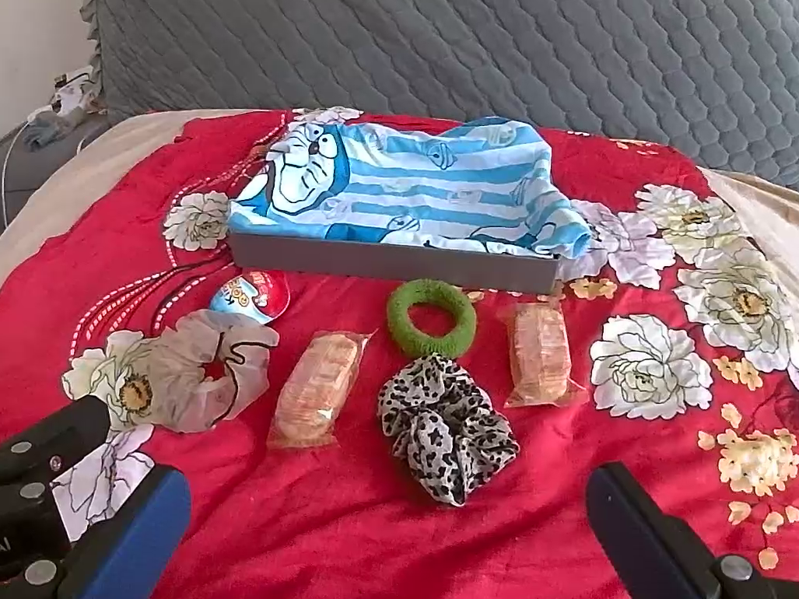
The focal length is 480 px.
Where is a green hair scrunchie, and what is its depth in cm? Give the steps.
Pixel: (419, 292)
Endpoints: (387, 318), (476, 320)
Size in pixels = sqrt((476 - 387)^2 + (320 - 318)^2) = 89 px
Real size ≈ 6.6 cm
Distance = focal length * real size / size in pixels = 480 * 6.6 / 89 = 35.6 cm
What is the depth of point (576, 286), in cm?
39.8
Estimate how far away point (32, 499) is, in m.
0.084
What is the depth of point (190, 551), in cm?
24.4
